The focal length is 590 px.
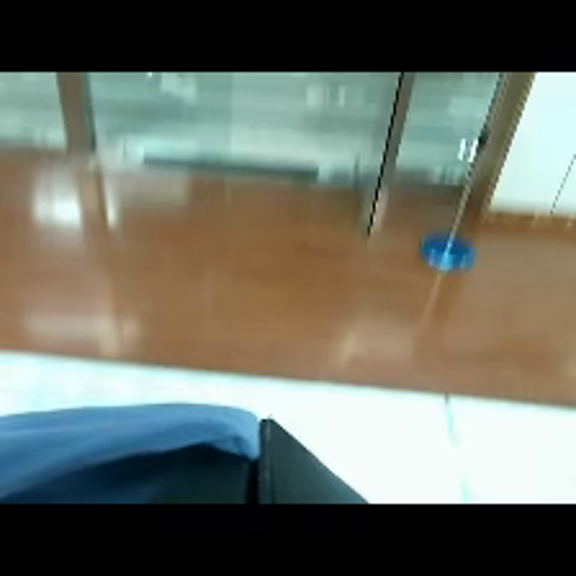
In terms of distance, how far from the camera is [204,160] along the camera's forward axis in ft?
4.59
